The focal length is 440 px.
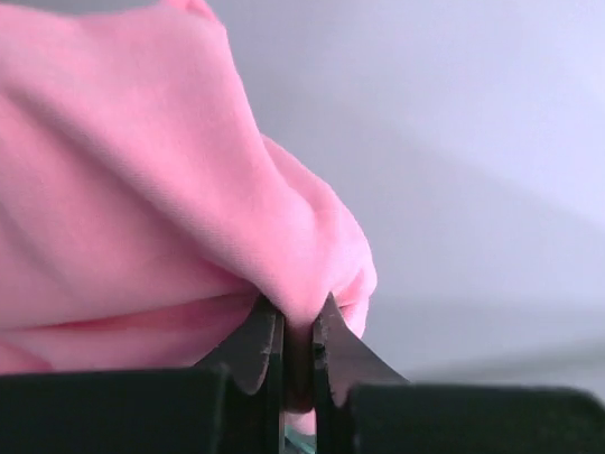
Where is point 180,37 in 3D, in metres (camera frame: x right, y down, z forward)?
(-0.036, -0.057, 0.132)

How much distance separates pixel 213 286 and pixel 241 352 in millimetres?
48

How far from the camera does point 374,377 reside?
76 mm

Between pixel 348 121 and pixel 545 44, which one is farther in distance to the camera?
pixel 348 121

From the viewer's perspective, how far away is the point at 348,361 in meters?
0.085

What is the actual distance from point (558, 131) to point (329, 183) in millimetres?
339

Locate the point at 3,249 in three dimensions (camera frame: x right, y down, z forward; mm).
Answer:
(-82, 6, 120)

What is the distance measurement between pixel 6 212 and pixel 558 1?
0.587 metres

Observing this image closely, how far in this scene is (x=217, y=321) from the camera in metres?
0.138

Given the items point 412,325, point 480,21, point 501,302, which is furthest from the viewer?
point 412,325

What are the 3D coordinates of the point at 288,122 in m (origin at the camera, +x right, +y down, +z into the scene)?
(-0.021, -0.154, 0.651)

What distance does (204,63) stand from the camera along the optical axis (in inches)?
5.11

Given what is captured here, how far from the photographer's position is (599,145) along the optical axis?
0.614 metres

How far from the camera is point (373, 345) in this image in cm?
9.1

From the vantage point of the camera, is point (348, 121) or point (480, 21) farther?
point (348, 121)

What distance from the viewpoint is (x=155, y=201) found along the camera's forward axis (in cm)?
11.5

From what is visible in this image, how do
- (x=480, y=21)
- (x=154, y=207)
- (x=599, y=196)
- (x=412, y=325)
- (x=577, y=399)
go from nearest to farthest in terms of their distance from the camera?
(x=577, y=399), (x=154, y=207), (x=480, y=21), (x=599, y=196), (x=412, y=325)

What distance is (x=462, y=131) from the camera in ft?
2.044

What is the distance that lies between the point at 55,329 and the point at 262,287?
66 millimetres

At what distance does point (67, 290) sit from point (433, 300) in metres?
0.857

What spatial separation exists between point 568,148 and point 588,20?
0.589 ft

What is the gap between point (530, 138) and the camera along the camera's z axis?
2.028ft

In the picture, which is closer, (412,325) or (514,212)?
(514,212)
